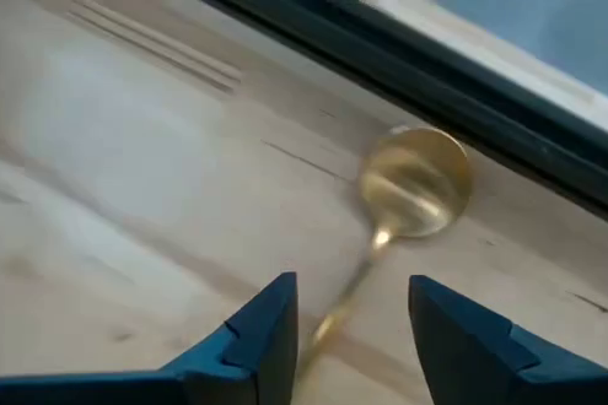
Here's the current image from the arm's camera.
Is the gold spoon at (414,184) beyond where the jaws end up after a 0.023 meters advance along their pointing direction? yep
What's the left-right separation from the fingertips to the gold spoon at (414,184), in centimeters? About 2.0 centimeters right, I think.
